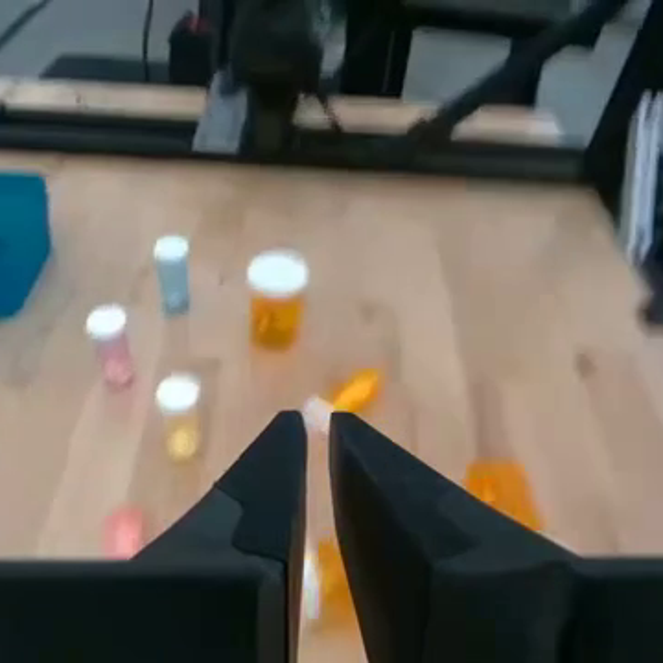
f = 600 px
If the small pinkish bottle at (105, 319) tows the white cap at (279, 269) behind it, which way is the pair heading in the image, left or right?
left
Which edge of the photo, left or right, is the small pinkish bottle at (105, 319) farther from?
right
